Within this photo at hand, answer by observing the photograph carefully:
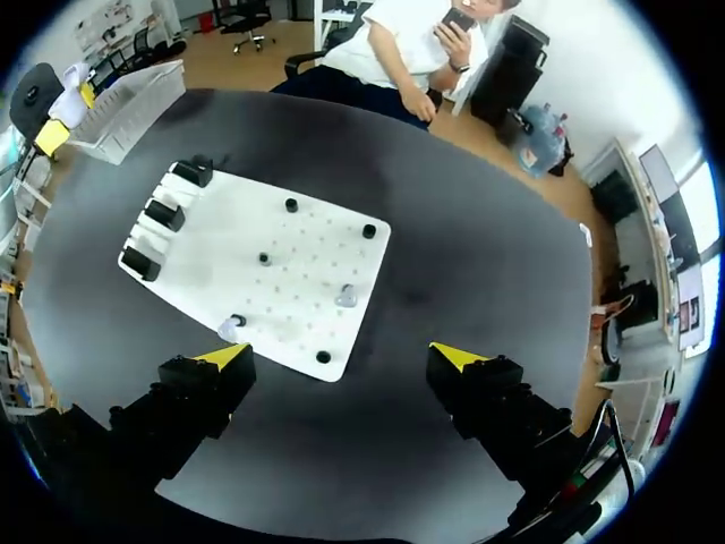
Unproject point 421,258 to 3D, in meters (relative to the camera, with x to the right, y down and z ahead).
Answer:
(0.074, -0.005, 0.236)

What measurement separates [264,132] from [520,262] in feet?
1.237

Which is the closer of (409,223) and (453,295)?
(453,295)

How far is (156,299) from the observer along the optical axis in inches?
7.66

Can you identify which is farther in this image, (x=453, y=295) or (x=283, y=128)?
(x=283, y=128)

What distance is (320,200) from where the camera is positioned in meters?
0.239

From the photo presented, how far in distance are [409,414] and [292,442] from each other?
0.365 feet

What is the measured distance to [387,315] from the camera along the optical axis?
215mm

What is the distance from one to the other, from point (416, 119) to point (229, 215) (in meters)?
0.666

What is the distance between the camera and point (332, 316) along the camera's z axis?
205mm

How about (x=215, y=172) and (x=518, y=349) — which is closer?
(x=518, y=349)

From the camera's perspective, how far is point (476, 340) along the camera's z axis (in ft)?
0.703

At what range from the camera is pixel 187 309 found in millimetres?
193

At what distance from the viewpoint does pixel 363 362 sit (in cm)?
20.0

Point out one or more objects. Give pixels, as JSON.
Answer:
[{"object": "white box", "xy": [139, 95]}]

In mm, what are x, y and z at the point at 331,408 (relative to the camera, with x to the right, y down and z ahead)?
(-16, 128, 184)

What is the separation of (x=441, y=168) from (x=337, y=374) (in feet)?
0.887

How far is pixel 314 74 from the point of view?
639 mm
